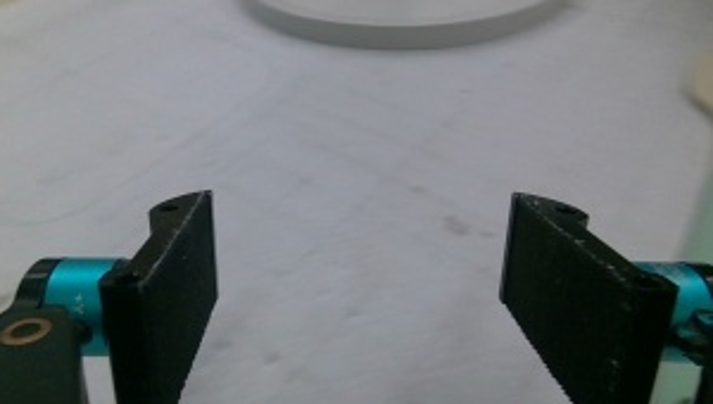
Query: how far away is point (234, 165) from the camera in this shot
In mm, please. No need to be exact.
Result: 198
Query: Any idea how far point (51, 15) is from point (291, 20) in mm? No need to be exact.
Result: 165
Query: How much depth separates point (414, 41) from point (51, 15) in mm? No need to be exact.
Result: 51
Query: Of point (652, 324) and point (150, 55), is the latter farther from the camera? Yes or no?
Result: Yes
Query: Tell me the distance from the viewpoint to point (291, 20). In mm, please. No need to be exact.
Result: 273
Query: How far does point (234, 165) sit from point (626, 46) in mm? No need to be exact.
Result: 198
